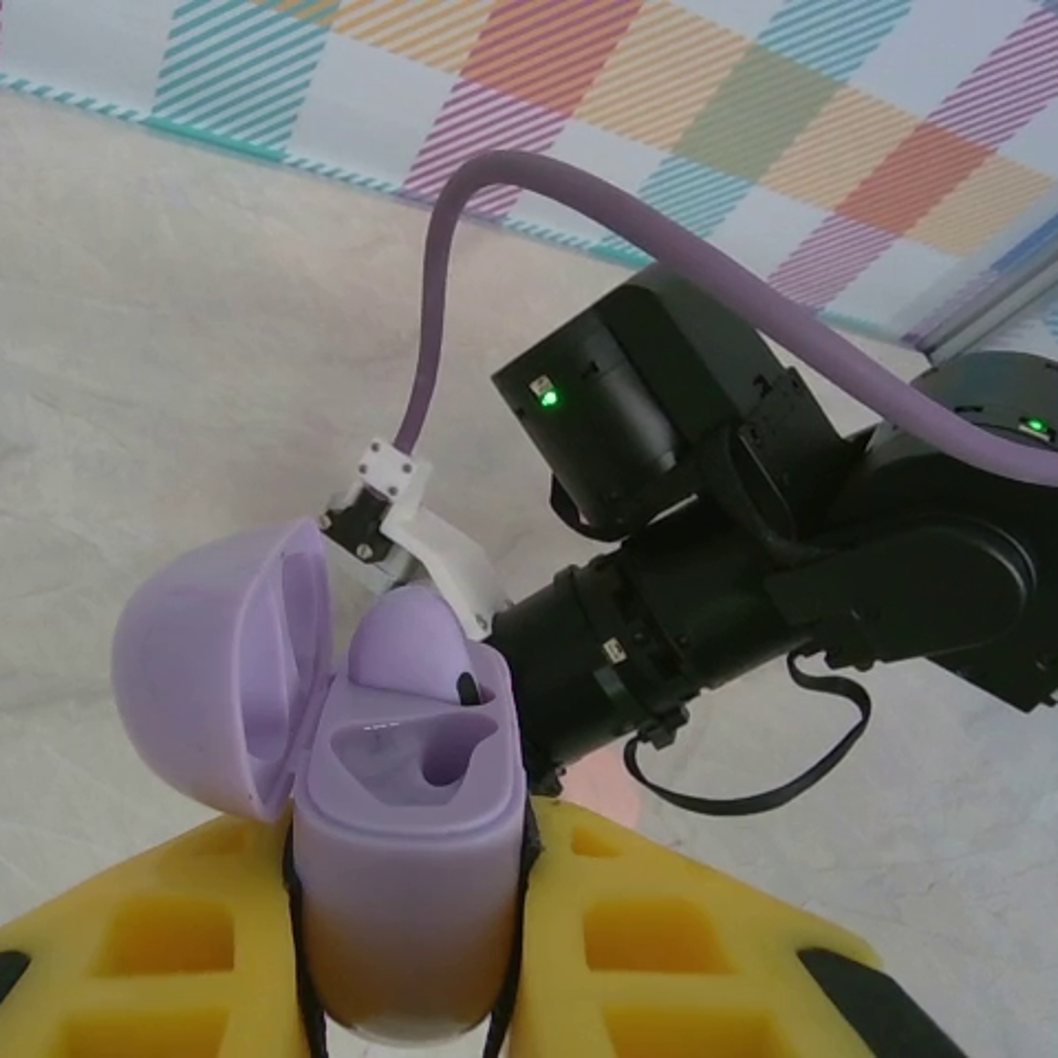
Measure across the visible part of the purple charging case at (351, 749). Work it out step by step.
True size ≈ 4.7 cm
Opposite edges: (204, 546), (505, 960)
Size in the image = √((505 − 204)² + (960 − 546)²) = 512 px
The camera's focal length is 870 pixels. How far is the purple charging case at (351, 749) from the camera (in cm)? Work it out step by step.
Depth = focal length × true size / size in the image = 870 × 4.7 / 512 = 8.0 cm
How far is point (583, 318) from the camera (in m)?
0.245
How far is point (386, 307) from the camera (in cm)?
52.7
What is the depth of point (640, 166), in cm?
63.3
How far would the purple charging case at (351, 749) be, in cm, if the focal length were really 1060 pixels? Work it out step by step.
Depth = focal length × true size / size in the image = 1060 × 4.7 / 512 = 9.7 cm
